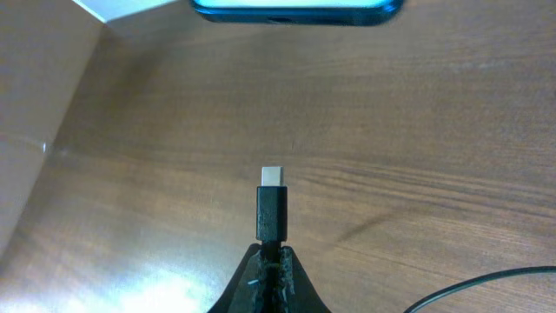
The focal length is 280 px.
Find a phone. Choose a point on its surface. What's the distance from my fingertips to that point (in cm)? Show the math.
Where the fingertips would meet: pixel (274, 259), depth ~ 9.5 cm
Phone: pixel (321, 12), depth ~ 8.6 cm
Ahead = object depth - fingertip depth = 8.6 - 9.5 = -0.9 cm
Right of the fingertips ~ 1.4 cm
Down from the fingertips ~ -7.9 cm
Straight-line distance = sqrt(ahead**2 + right**2 + down**2) = sqrt((-0.9)**2 + 1.4**2 + (-7.9)**2) = 8.1 cm
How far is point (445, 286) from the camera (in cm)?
27.4
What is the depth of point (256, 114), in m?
0.460
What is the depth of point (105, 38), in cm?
83.3
